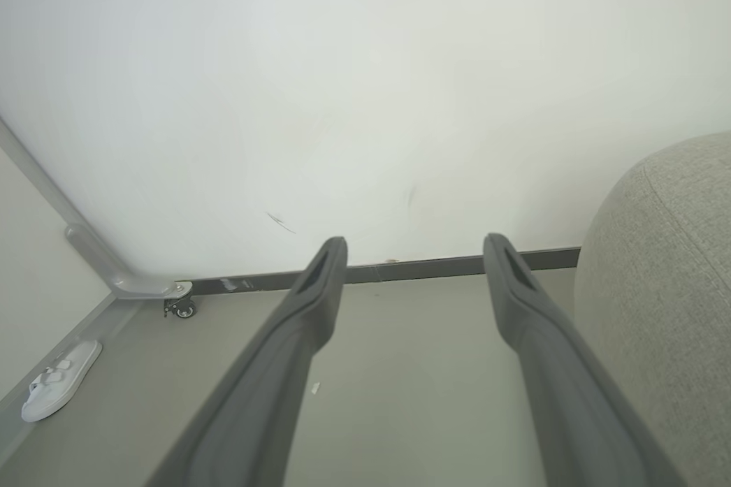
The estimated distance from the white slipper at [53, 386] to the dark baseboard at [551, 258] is thirty-nine inches.
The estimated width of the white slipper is three inches.
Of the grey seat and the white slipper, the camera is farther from the white slipper.
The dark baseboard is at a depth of twenty-five inches.
